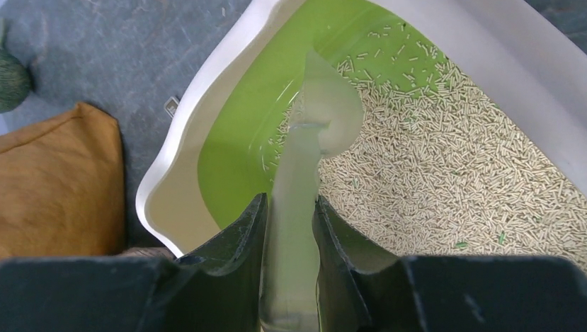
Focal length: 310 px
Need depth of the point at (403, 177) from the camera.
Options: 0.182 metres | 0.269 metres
0.269 metres
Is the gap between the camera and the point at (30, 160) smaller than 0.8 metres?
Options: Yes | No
Yes
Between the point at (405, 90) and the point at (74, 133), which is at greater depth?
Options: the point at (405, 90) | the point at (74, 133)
the point at (74, 133)
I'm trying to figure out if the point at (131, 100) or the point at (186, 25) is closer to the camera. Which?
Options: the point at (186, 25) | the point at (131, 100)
the point at (186, 25)
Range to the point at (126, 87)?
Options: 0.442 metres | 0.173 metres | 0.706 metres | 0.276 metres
0.442 metres
